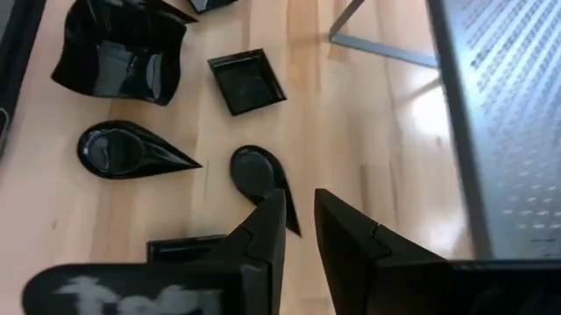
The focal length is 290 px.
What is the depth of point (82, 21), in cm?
22.6
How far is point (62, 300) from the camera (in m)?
0.034
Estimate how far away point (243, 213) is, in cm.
26.2
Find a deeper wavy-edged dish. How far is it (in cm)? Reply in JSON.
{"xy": [118, 53], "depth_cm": 24.9}
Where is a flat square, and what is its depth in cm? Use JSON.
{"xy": [247, 82], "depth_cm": 28.7}
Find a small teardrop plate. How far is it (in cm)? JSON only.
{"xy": [255, 171], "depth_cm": 26.7}
